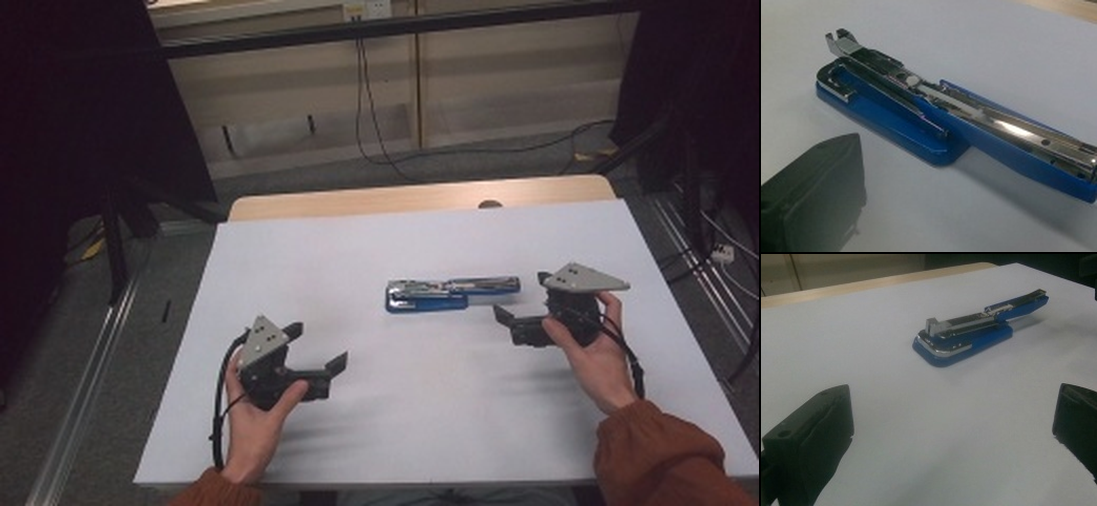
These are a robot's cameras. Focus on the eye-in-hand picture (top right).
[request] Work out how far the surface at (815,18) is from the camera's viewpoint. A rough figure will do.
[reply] Looks like 0.37 m.
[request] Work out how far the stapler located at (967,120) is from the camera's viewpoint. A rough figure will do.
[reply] Looks like 0.18 m.
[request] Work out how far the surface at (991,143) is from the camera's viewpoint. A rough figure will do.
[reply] Looks like 0.17 m.
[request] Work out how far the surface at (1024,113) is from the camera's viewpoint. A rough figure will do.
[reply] Looks like 0.22 m.
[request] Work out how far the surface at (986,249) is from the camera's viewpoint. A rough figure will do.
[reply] Looks like 0.15 m.
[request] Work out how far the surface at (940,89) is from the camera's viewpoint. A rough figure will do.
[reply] Looks like 0.20 m.
